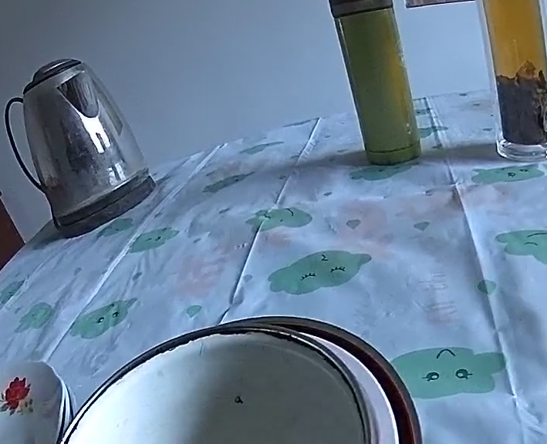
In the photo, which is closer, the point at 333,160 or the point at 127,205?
the point at 333,160

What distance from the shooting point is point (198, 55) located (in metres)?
1.817

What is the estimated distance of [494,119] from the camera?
0.541 meters

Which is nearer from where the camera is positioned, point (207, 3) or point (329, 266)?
point (329, 266)

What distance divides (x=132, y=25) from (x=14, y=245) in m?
1.336

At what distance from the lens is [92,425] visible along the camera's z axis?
146mm

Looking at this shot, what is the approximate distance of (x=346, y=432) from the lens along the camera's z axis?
13.2 cm

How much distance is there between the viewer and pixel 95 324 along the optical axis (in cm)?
37.6

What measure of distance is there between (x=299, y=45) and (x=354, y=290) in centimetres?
161.3

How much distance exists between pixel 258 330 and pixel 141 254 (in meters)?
0.343

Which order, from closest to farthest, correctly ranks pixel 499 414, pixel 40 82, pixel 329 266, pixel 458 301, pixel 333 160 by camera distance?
pixel 499 414
pixel 458 301
pixel 329 266
pixel 333 160
pixel 40 82

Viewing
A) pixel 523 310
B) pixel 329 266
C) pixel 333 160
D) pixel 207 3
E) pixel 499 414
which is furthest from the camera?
pixel 207 3

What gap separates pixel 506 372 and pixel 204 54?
1831mm

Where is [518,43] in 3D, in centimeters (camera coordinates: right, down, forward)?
(20.8, -17.7, 37.1)

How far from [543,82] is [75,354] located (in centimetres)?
46.6

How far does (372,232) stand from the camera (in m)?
0.352

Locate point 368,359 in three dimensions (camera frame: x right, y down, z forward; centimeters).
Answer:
(2.8, 4.1, 13.6)

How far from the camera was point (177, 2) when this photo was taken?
5.680 feet

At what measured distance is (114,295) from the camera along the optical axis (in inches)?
16.33

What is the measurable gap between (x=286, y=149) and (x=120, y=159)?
0.775 feet

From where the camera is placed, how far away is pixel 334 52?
172.1cm

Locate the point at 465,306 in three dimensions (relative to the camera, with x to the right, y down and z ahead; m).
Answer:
(0.107, 0.044, 0.246)

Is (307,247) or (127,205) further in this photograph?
(127,205)
